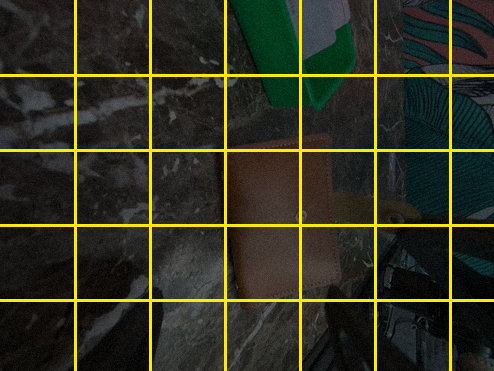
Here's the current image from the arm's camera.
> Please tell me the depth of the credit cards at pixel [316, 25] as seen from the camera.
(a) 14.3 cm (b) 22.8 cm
a
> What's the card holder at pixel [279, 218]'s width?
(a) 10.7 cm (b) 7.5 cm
b
